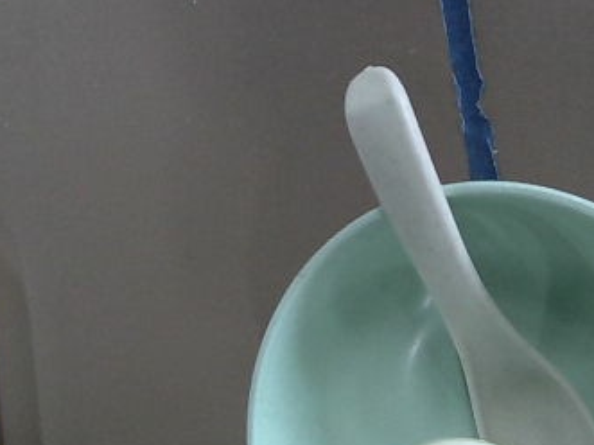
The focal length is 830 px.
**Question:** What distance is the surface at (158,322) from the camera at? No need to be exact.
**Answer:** 33 cm.

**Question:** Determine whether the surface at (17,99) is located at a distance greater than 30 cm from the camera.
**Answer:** Yes.

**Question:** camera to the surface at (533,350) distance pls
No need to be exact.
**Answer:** 25 cm.

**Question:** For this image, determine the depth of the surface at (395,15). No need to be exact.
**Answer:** 28 cm.

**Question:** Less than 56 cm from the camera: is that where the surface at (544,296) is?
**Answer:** Yes.

